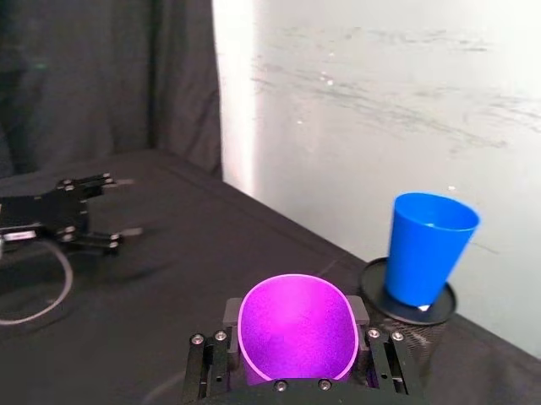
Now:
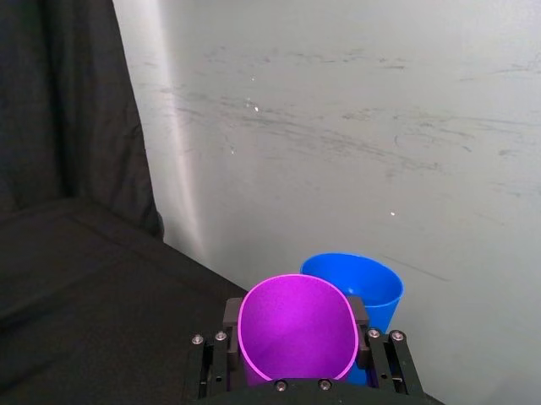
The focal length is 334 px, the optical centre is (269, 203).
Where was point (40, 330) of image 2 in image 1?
[154, 243]
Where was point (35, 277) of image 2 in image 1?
[140, 205]
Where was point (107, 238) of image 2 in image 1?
[193, 183]
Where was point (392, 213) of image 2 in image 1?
[451, 187]
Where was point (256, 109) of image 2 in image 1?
[330, 82]
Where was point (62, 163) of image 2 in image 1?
[150, 117]
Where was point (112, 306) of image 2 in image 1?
[207, 233]
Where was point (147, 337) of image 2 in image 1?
[239, 258]
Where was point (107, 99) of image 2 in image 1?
[193, 64]
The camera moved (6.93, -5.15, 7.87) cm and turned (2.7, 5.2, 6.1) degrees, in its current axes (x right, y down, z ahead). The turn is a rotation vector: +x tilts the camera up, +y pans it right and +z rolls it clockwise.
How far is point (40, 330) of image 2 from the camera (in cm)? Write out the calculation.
In image 1: (154, 243)
Lens distortion: small
With the camera's turn undone = (154, 243) rotated by (-2.7, -5.2, -6.1) degrees = (124, 275)
Parallax in x = 124 - 40 = 84 px
Pixels from centre = 124 - 269 = -145 px
Depth = (focal length · move right - pixels from centre · move ahead) / parallax = (334 · 6.93 - (-145) · 7.87) / 84 = (2314.62 - (-1141.15)) / 84 = 3455.77 / 84 = 41.1 cm
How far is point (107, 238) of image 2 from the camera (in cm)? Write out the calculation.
In image 1: (193, 183)
Lens distortion: small
With the camera's turn undone = (193, 183) rotated by (-2.7, -5.2, -6.1) degrees = (160, 208)
Parallax in x = 160 - 107 = 53 px
Pixels from centre = 160 - 269 = -109 px
Depth = (focal length · move right - pixels from centre · move ahead) / parallax = (334 · 6.93 - (-109) · 7.87) / 53 = (2314.62 - (-857.83)) / 53 = 3172.45 / 53 = 59.9 cm
